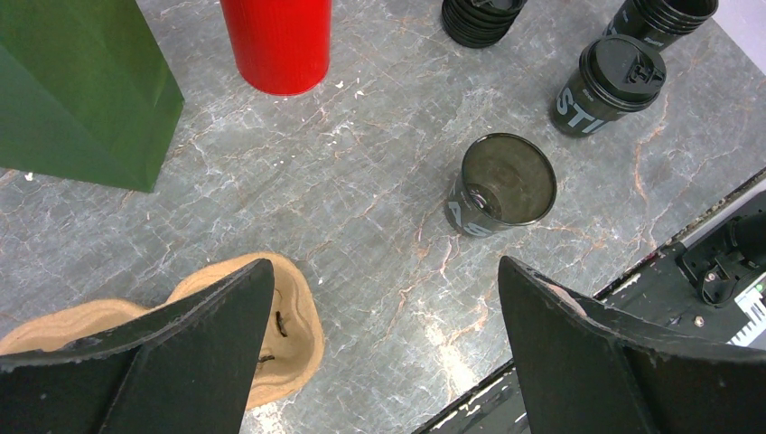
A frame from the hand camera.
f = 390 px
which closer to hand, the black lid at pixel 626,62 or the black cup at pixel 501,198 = black cup
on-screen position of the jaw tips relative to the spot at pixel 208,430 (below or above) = above
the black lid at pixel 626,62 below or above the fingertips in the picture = above
